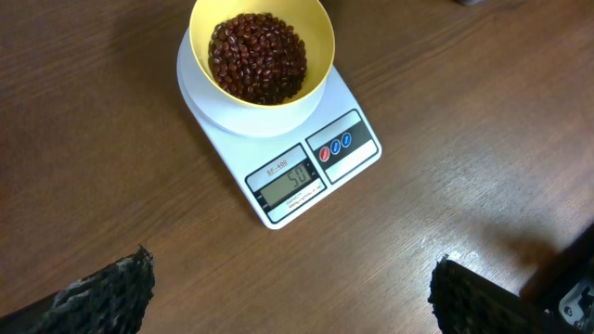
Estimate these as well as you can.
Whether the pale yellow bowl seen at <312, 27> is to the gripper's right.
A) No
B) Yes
B
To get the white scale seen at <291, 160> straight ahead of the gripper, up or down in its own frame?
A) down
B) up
A
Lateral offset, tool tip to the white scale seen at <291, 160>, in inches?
0.2 in left
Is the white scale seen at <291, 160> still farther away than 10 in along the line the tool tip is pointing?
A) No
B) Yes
A
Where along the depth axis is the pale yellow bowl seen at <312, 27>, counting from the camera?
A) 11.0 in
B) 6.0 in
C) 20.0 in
A
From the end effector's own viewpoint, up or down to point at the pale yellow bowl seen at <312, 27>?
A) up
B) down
A
